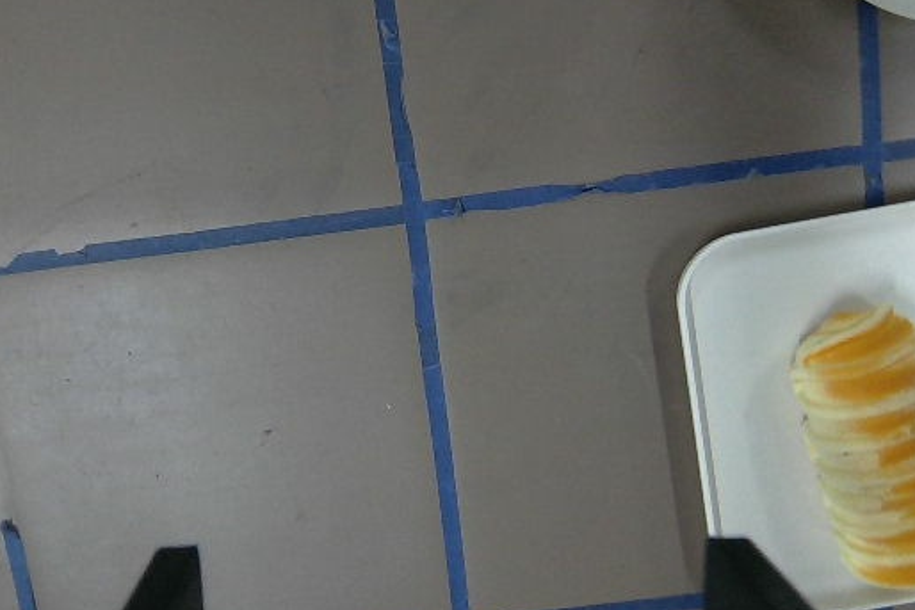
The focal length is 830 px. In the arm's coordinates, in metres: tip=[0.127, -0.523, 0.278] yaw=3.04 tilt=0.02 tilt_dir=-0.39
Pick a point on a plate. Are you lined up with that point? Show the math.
Plate: at (757, 288)
Going straight down, the gripper lands at: (419, 313)
Error right in the image: about 0.178 m
Error up in the image: about 0.009 m
Image right, in the arm's axes = (cos(yaw), sin(yaw)) = (cos(3.04), sin(3.04)) = (-0.995, 0.101)
Image up, in the arm's axes = (-sin(yaw), cos(yaw)) = (-0.101, -0.995)
Move = error right * image right + error up * image up = 0.178 * (-0.995, 0.101) + 0.009 * (-0.101, -0.995) = (-0.178, 0.009) m
Target = tip + move = (0.127, -0.523) + (-0.178, 0.009) = (-0.051, -0.514) m
Length of the move = sqrt((-0.178)^2 + 0.009^2) = 0.178 m
Lined up (within 0.02 m)? 0.178 >= 0.02, so no
